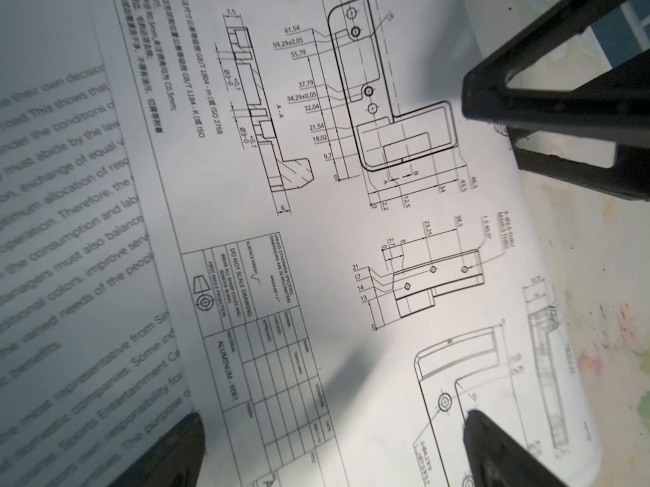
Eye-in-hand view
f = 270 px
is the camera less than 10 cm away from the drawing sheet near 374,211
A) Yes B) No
B)

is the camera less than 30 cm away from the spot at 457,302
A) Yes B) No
A)

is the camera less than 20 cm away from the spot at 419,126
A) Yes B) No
A)

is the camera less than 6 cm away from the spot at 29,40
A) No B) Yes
A)

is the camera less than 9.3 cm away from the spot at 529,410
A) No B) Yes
A)

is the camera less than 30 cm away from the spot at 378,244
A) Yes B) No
A)

